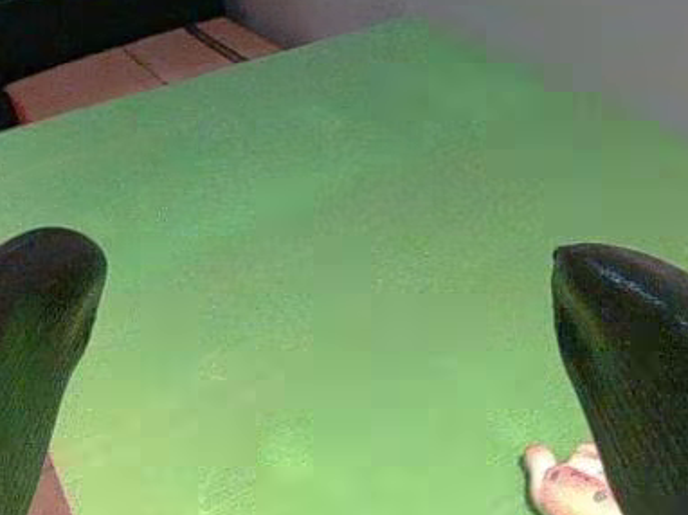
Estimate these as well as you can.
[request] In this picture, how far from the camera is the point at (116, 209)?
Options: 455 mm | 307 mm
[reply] 455 mm
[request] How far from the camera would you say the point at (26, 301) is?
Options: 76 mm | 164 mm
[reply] 76 mm
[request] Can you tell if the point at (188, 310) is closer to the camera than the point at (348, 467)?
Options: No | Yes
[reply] No
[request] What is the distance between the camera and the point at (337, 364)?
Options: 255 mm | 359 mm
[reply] 359 mm
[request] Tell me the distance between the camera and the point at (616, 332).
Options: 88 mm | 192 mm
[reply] 88 mm
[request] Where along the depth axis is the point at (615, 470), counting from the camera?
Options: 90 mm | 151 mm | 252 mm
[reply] 90 mm
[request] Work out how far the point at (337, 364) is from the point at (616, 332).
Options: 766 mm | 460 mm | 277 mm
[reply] 277 mm
